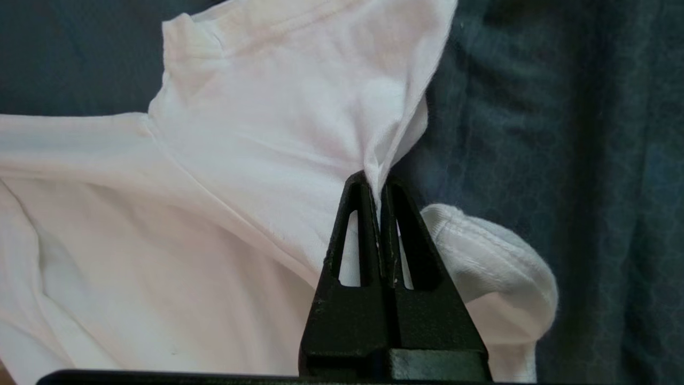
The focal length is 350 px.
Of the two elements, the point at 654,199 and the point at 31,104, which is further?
the point at 31,104

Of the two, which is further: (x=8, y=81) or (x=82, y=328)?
(x=8, y=81)

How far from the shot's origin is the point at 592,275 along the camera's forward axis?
11.7 centimetres

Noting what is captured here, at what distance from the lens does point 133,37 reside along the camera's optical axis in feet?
0.870

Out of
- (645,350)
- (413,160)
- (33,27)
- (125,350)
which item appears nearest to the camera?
(645,350)

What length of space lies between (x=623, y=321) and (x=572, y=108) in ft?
0.251

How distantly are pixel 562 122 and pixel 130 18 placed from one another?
0.308 m

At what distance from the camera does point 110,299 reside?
0.256 meters

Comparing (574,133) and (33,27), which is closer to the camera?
(574,133)

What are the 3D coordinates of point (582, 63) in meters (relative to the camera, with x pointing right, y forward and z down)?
(0.089, 0.126, -0.048)

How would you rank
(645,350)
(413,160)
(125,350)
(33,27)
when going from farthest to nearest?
1. (33,27)
2. (125,350)
3. (413,160)
4. (645,350)

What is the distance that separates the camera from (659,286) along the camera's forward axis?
0.364ft

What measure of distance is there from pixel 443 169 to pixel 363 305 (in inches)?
3.44

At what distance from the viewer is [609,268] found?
0.374ft

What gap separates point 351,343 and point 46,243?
0.355 m

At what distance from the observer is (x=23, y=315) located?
30.5 centimetres

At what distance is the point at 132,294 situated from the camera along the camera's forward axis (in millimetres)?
246

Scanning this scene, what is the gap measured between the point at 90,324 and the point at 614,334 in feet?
1.057

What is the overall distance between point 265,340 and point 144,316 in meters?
0.107

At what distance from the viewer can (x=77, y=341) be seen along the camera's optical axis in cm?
25.9

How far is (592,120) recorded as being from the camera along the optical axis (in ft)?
0.403

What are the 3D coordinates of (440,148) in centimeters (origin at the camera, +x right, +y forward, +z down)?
(4.2, 14.9, -2.0)

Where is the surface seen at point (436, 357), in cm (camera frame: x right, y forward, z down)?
(1.9, 6.8, 3.3)
